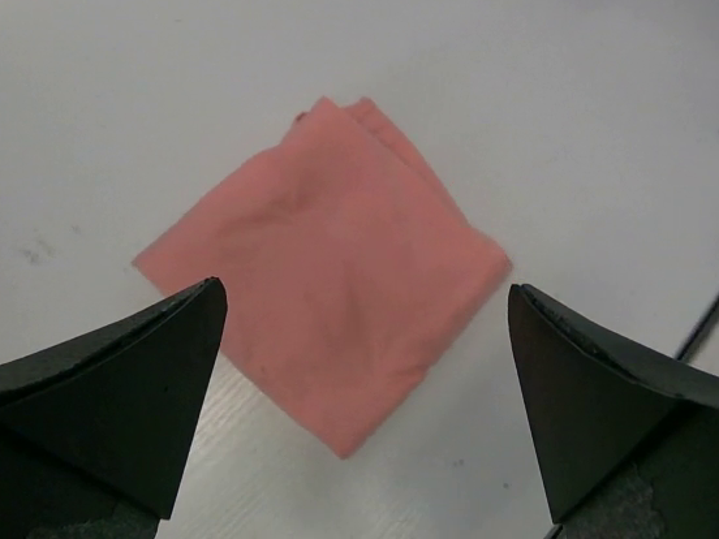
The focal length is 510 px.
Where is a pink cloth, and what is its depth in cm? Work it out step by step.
Position in the image: (351, 263)
Edge pixels: (235, 365), (430, 170)
Size in the image = √((430 − 235)² + (365 − 170)²) = 276 px
Real size ≈ 23.4 cm
Distance from the camera = focal length × real size ÷ size in the image = 510 × 23.4 ÷ 276 = 43.2 cm
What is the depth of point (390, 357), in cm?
39.3
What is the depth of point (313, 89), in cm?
48.5
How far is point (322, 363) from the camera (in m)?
0.38
